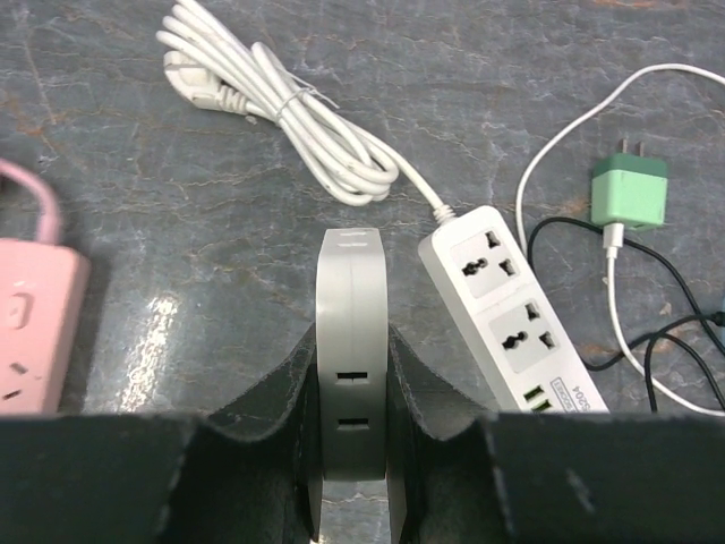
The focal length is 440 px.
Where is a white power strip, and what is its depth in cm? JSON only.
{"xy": [510, 307], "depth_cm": 26.3}
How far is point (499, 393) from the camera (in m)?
0.276
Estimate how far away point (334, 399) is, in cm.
10.6
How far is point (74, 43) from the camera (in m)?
0.287
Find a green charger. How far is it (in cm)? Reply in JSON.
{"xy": [629, 193], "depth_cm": 28.9}
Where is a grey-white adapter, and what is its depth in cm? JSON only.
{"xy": [354, 307], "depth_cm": 10.1}
